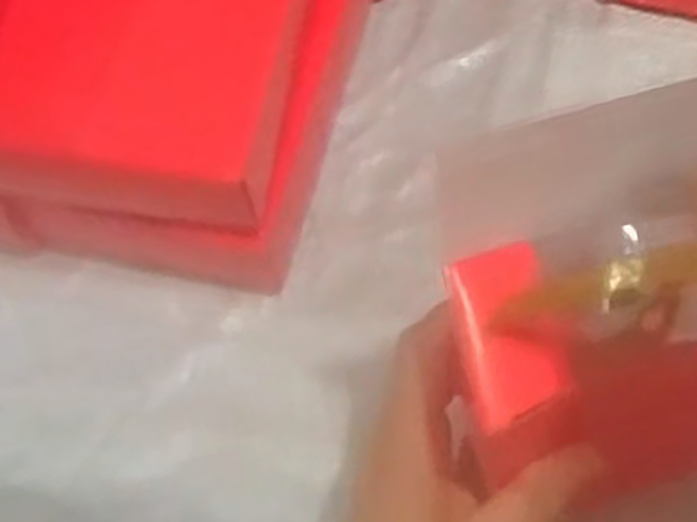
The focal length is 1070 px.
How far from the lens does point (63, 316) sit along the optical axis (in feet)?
1.77

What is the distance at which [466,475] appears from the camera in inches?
15.39

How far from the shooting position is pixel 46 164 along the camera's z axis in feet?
1.47

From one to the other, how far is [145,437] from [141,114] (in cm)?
15.2

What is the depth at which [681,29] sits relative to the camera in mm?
568

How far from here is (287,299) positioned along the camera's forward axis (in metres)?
0.53

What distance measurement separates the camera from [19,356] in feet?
1.76

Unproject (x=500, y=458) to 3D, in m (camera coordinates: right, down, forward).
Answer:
(0.054, 0.070, 0.387)

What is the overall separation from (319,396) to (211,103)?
0.486 feet

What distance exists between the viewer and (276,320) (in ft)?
1.72

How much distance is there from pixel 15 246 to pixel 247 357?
5.04 inches

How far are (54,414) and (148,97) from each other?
0.547ft

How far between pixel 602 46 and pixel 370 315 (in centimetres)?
20.0

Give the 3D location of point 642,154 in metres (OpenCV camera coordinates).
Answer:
(0.085, -0.031, 0.304)

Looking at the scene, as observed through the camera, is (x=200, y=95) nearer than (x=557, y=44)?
Yes

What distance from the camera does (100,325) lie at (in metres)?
0.53

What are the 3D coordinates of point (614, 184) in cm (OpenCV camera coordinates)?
(7.9, -2.2, 31.2)

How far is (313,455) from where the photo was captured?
50.2 cm

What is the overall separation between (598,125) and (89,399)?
1.020 feet
